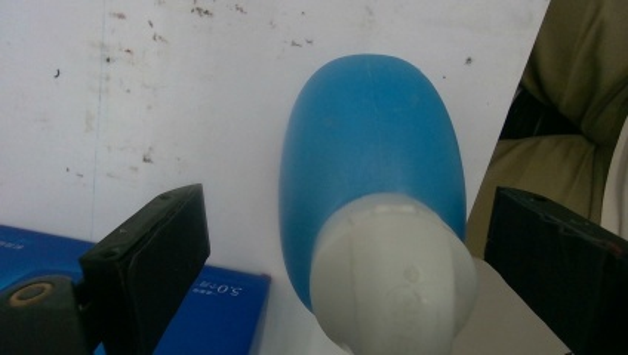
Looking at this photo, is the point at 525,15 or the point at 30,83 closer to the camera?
the point at 525,15

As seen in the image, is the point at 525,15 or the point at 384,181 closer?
the point at 384,181

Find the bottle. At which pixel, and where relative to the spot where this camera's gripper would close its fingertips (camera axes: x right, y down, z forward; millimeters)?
(371,141), offset (4, -16, -38)

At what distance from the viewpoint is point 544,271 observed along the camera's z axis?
76 mm

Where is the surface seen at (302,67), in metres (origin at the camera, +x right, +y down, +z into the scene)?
(-0.008, -0.079, 0.230)

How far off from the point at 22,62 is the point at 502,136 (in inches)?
21.02

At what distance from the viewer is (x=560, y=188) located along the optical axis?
35.8cm

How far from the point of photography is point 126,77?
9.26 inches

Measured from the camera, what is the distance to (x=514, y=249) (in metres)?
0.09

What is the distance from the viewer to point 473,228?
1.320 ft

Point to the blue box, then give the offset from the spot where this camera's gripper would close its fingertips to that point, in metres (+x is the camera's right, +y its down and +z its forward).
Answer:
[200,311], offset (-0.086, 0.083, 0.102)

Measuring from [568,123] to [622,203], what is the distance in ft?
0.43

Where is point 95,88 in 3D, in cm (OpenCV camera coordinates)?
(-16.3, -6.7, 23.8)

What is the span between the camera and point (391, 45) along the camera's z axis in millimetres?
225

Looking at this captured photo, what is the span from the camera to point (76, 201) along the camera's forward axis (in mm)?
260

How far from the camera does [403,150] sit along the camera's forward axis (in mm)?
75

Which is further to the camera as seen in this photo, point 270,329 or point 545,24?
point 545,24

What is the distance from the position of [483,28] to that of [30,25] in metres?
0.32

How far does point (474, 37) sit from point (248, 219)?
21.4cm
